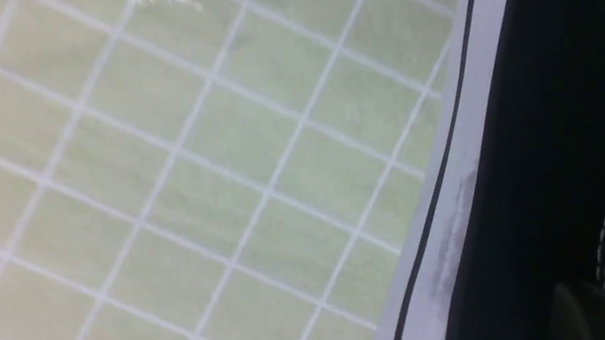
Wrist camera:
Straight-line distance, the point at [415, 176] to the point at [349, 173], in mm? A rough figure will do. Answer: 32
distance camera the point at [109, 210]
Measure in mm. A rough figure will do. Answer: 309
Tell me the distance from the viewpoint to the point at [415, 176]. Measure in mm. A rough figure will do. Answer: 307
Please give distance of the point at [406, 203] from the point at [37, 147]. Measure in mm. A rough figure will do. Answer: 176
